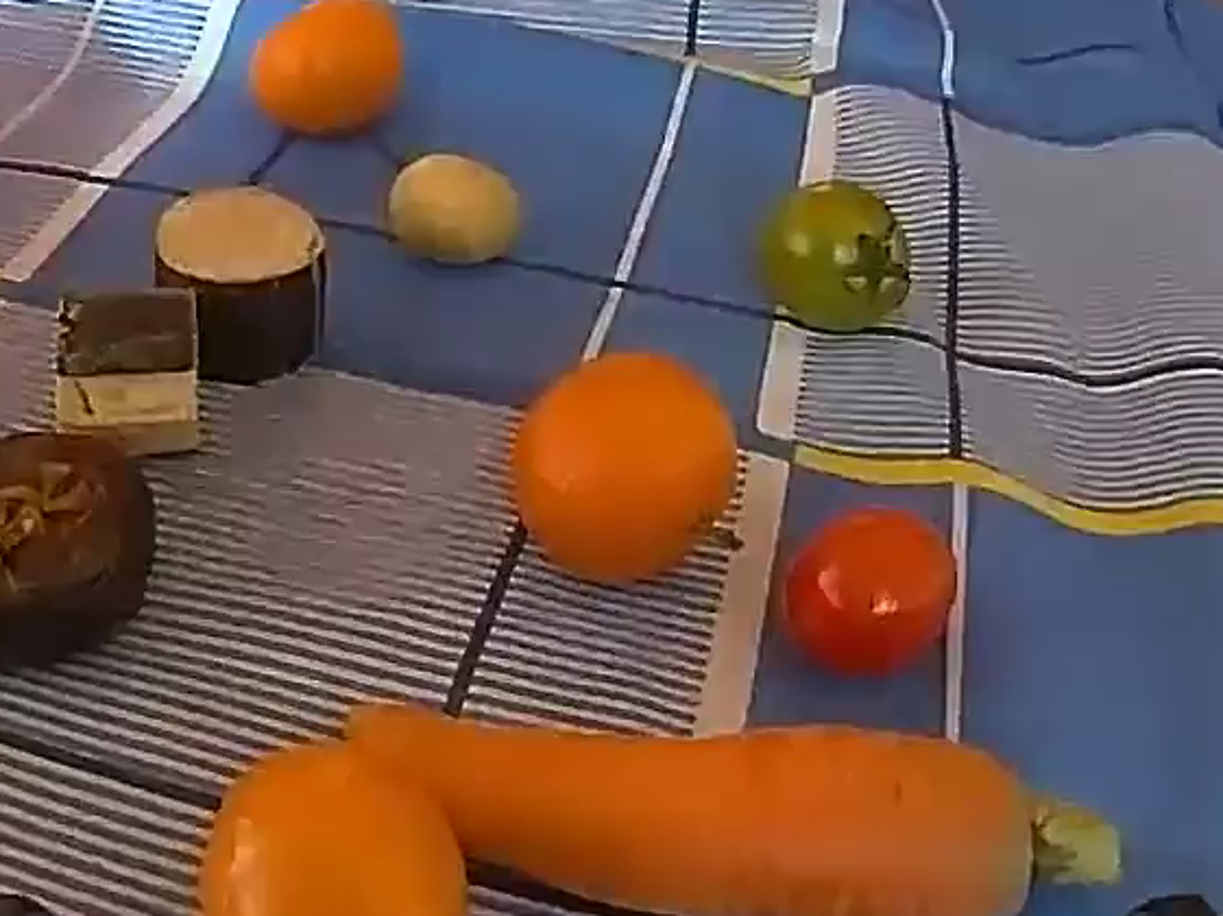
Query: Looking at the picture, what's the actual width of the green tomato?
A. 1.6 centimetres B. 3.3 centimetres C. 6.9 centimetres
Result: B. 3.3 centimetres
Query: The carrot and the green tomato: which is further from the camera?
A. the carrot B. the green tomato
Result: B. the green tomato
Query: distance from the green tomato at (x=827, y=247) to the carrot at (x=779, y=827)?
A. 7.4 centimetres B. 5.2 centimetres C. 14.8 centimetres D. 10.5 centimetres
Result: C. 14.8 centimetres
